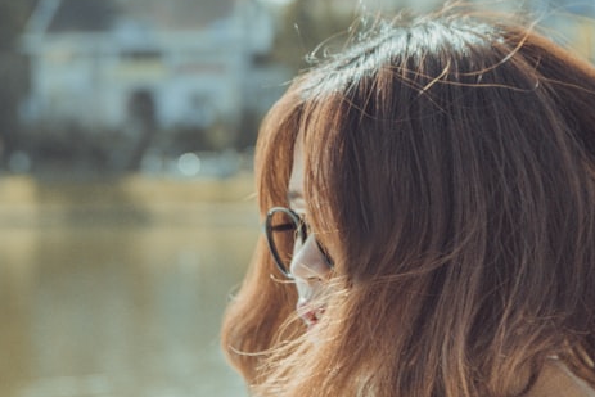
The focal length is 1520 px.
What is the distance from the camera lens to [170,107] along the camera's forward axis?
4882 centimetres

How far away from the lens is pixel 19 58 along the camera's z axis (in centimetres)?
4458

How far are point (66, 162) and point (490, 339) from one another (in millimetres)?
39256

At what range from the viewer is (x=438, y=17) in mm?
1232

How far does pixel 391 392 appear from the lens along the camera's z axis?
1.05 m

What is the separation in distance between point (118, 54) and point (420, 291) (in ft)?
160

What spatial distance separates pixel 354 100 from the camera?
3.58ft

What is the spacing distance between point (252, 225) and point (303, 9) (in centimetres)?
1345

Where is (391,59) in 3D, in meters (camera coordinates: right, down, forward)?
(0.07, -0.10, 1.11)

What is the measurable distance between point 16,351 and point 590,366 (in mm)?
12655

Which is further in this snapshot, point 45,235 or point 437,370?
point 45,235

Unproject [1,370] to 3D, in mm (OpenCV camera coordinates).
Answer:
(-2357, 1379, 12423)

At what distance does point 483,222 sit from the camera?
40.3 inches

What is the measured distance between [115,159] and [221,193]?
8.27 m

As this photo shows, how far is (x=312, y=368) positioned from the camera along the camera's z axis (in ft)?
3.51

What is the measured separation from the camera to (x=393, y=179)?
1049 mm

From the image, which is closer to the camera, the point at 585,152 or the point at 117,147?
the point at 585,152

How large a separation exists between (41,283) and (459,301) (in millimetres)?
18897

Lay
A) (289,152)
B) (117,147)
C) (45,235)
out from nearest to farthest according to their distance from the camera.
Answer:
1. (289,152)
2. (45,235)
3. (117,147)

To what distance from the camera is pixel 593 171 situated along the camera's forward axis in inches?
45.0

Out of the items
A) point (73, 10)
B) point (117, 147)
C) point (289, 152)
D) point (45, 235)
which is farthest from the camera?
point (73, 10)

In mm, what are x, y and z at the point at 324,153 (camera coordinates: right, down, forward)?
(19, -32, 1088)

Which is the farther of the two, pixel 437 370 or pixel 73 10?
pixel 73 10
